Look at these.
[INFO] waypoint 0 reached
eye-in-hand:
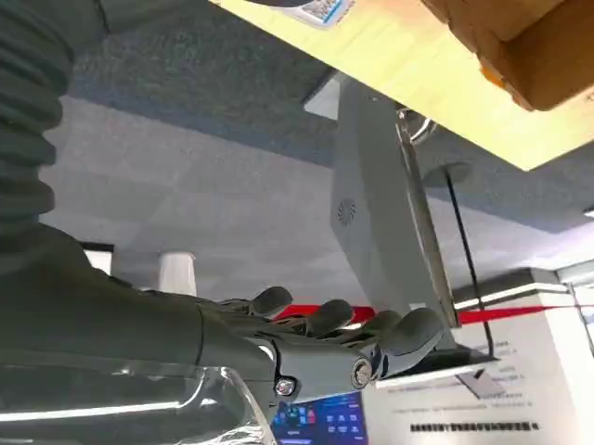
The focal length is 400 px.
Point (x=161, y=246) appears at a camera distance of 2.81 m.
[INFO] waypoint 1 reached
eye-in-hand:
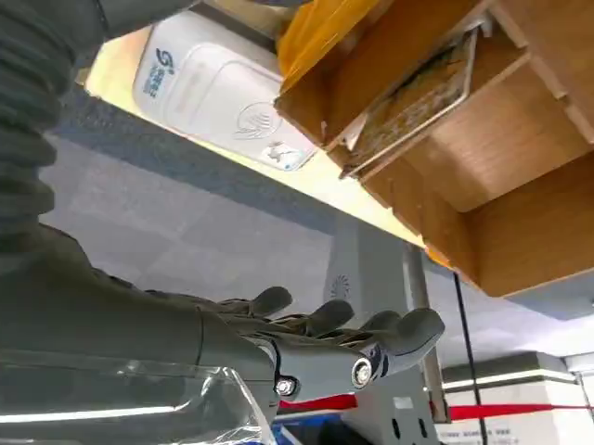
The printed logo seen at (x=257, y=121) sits 0.26 m from the camera.
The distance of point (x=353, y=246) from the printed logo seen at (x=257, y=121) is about 1.06 m.
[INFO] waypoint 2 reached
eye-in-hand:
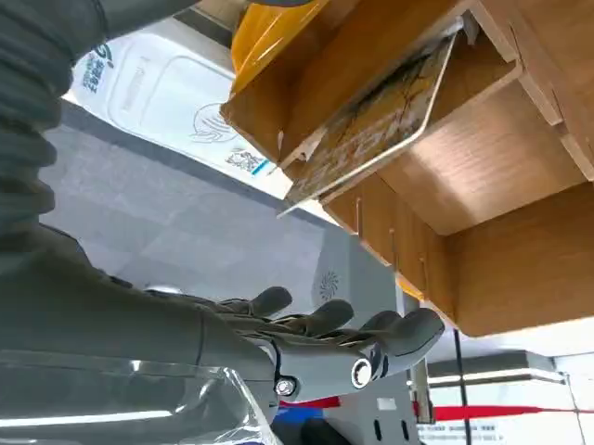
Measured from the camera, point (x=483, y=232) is 0.21 m away.
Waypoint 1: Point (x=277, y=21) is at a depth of 0.23 m.
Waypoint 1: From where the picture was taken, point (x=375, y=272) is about 1.24 m away.
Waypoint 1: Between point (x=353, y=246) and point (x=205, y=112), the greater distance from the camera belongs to point (x=353, y=246).
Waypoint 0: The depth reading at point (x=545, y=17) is 0.24 m.
